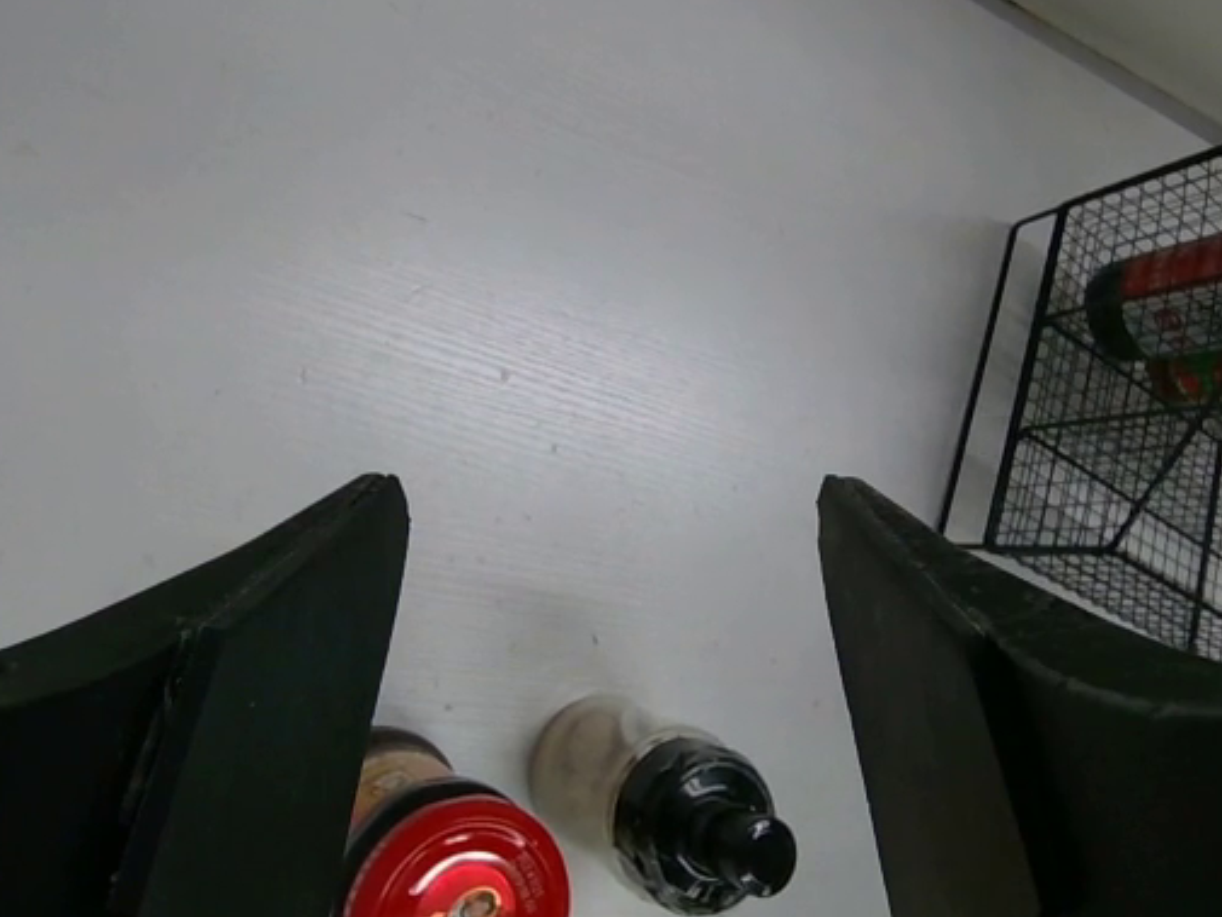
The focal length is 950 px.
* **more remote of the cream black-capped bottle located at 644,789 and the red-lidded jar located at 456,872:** cream black-capped bottle
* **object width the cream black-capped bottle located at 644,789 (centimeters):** 5.6
